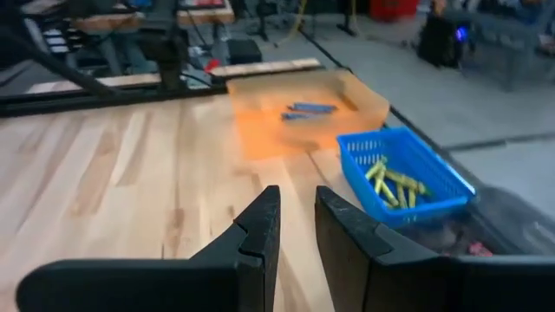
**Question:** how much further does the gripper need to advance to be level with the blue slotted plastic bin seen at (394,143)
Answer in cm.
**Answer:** Approximately 30.6 centimetres.

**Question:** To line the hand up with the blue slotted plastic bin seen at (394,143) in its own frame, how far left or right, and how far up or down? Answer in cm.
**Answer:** Right 16.5 centimetres; down 7.7 centimetres.

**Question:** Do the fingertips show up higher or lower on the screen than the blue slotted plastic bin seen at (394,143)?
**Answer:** Lower.

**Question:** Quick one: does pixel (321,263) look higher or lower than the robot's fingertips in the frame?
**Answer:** Lower.

